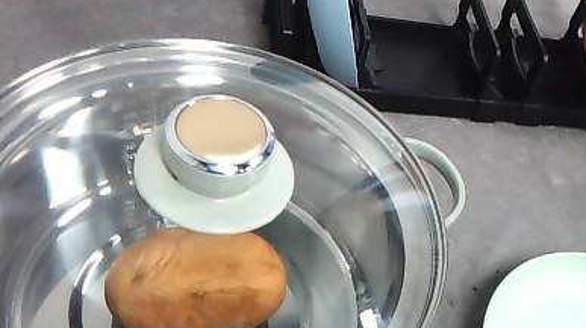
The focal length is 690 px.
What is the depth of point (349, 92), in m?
0.414
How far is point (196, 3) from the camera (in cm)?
64.7
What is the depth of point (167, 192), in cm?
30.2
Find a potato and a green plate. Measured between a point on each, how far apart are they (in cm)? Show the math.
Potato: pixel (182, 280), depth ≈ 35.7 cm
Green plate: pixel (573, 324), depth ≈ 53.3 cm
Difference in the image plane ≈ 25.4 cm
Depth difference = 53.3 - 35.7 = 17.6 cm
Straight-line distance = sqrt(difference in the image plane^2 + depth difference^2) = sqrt(25.4^2 + 17.6^2) = 30.9 cm
